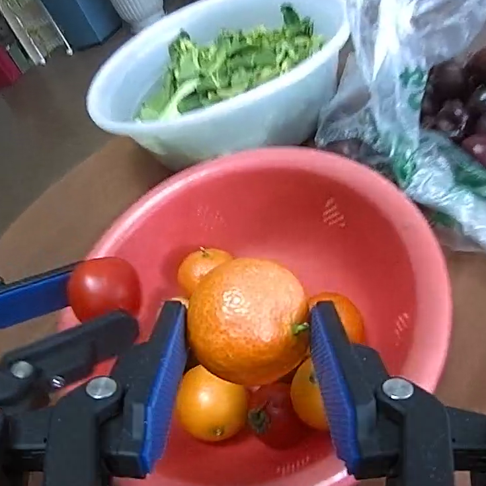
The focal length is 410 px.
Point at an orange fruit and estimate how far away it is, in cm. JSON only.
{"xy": [247, 330], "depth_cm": 10.6}
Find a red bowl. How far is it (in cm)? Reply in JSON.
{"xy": [321, 214], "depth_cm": 23.1}
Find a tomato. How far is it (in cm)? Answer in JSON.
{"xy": [100, 286], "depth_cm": 14.9}
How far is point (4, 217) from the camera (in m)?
1.355
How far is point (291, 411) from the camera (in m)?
0.164
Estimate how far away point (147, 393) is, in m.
0.077
